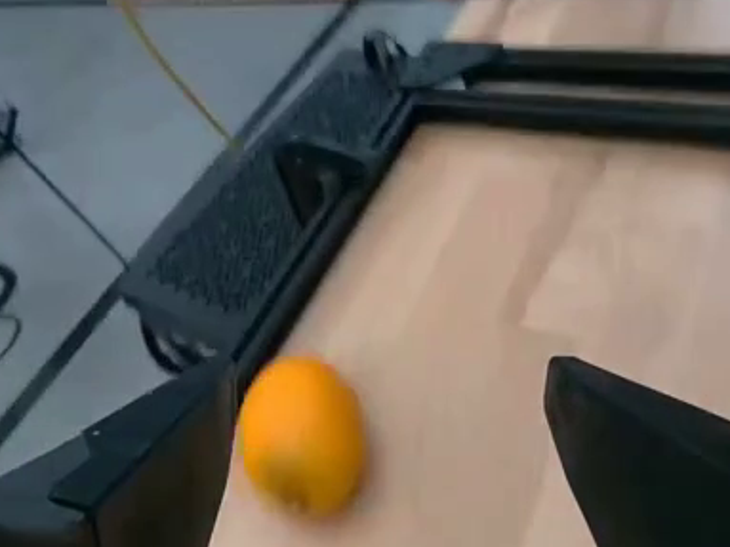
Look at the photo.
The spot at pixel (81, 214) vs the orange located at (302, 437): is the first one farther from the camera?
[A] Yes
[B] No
[A] Yes
